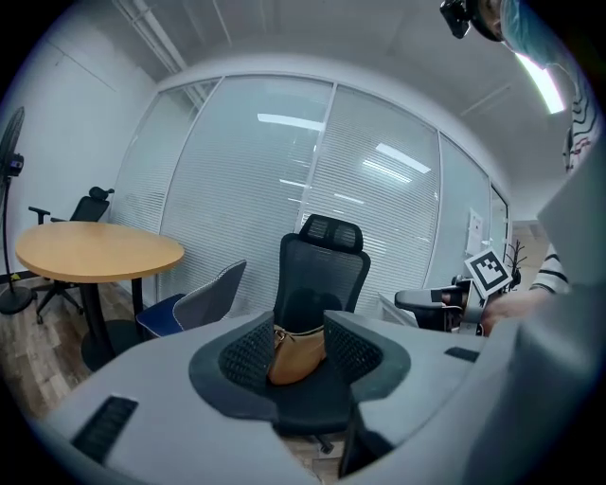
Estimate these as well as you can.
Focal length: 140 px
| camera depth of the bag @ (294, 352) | 42.6 centimetres. |
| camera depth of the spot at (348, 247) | 80.0 centimetres. |
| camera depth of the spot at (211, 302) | 46.0 centimetres. |
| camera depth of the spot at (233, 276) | 59.9 centimetres. |
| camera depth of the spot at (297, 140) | 89.7 centimetres. |
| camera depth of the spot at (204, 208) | 89.3 centimetres. |
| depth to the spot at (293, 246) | 79.2 centimetres. |
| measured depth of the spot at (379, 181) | 91.3 centimetres. |
